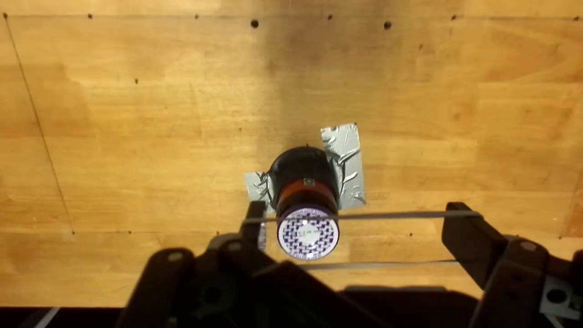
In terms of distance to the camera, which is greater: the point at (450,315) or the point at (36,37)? point at (36,37)
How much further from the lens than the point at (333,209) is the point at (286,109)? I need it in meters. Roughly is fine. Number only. 0.08
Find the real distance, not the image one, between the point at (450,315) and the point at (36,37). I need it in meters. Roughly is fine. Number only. 0.52
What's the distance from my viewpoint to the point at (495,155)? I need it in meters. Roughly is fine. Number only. 0.45
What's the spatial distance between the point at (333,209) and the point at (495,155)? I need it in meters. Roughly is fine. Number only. 0.26
